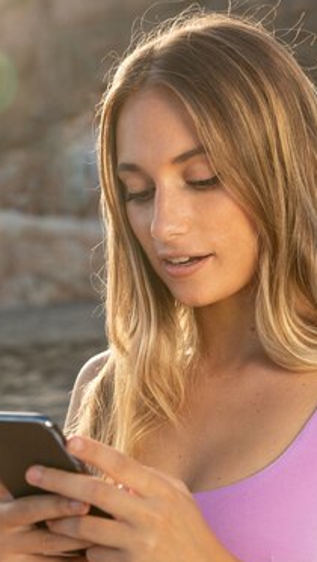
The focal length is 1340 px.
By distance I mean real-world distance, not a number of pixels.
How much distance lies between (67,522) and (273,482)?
1.28 feet

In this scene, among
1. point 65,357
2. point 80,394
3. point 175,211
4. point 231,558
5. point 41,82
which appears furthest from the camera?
point 41,82

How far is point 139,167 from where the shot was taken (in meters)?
2.12

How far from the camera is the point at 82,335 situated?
42.7 feet

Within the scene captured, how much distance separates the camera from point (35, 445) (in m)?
1.60

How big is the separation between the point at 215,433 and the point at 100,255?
1349cm

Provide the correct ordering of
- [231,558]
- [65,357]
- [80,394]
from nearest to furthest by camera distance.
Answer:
[231,558]
[80,394]
[65,357]

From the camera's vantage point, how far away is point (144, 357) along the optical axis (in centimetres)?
229

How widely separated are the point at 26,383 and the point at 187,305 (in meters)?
8.67

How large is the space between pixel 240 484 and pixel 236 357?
0.35 metres

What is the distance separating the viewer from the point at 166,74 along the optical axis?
6.92 ft

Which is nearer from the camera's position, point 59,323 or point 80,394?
point 80,394

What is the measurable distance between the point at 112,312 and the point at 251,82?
56 centimetres

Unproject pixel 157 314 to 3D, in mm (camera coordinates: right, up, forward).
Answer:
(-1, -58, 2345)

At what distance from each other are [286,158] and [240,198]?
0.30 feet

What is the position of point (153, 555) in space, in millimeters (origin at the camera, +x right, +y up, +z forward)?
(-6, -316, 1534)

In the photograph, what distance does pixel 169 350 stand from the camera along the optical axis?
7.57ft

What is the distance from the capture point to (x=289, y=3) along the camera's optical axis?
113 ft

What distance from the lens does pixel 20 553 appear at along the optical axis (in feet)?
5.96

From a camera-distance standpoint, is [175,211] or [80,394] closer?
[175,211]

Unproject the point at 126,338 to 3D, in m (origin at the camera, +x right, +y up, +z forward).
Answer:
(-0.06, -0.10, 2.40)

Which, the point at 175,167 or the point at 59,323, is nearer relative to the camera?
the point at 175,167

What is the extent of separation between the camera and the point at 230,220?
208cm
